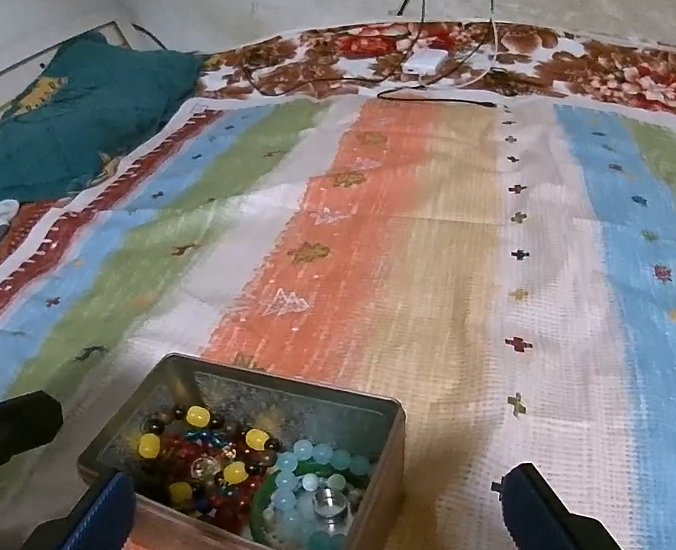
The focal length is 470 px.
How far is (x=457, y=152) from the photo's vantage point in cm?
58.5

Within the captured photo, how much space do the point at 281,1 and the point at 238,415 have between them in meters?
1.151

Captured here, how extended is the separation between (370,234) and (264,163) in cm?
24.6

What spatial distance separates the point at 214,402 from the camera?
26.9cm

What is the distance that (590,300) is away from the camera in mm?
336

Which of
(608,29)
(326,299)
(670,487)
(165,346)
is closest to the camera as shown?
(670,487)

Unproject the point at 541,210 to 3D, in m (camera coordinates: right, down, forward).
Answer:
(0.204, -0.070, 0.441)

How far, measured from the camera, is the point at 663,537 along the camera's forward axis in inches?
6.94

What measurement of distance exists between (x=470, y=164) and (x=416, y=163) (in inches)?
2.62

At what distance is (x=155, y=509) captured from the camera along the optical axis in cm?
17.0

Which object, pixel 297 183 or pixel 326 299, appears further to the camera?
pixel 297 183

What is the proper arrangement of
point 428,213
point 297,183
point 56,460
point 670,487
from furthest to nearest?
point 297,183
point 428,213
point 56,460
point 670,487

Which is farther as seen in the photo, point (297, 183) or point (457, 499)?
point (297, 183)

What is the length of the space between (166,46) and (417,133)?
987 millimetres

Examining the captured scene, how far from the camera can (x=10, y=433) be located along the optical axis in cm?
10.9

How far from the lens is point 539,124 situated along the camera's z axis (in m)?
0.642

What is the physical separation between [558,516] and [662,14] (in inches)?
48.00

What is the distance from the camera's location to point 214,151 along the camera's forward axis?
2.302 ft

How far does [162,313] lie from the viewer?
1.271ft

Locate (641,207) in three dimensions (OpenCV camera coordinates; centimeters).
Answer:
(32.6, -8.5, 42.9)

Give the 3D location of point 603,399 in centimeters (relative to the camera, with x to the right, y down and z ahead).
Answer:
(17.3, 7.4, 26.1)

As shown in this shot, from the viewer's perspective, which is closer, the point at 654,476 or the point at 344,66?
the point at 654,476

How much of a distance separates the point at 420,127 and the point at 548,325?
1.374 feet
